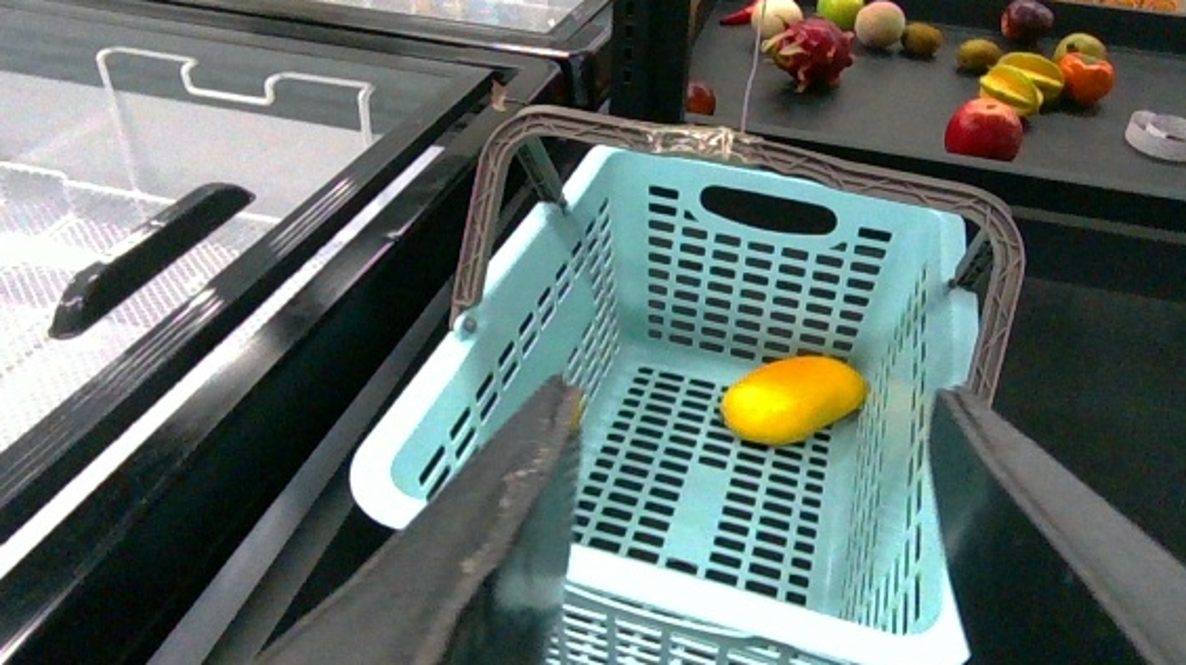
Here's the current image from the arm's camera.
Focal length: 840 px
(1) Splitting the image down the middle, would the right piece hold less or more of the mango than the left piece?
Solution: More.
(2) If the arm reached for the image centre instead of the mango, which way would it be off from the mango, left or right?
Solution: Left.
